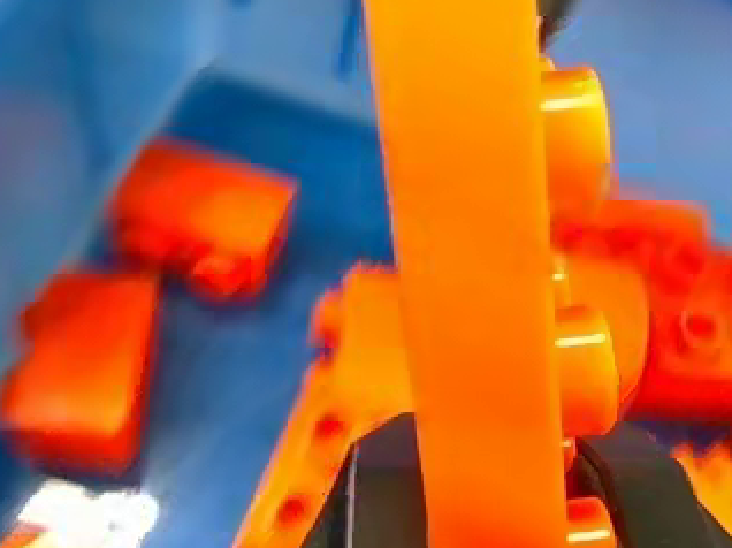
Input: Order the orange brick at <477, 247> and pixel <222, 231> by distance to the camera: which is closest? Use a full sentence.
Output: Between pixel <222, 231> and the orange brick at <477, 247>, the nearer to the camera turns out to be the orange brick at <477, 247>.
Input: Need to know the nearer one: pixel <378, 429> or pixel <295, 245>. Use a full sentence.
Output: Pixel <378, 429> and pixel <295, 245> differ in depth, and the closer of them is pixel <378, 429>.
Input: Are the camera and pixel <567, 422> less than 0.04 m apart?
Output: No
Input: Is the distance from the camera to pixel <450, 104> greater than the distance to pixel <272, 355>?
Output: No
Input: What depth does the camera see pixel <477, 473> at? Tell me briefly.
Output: Looking through the camera, pixel <477, 473> is about 0.062 m away.
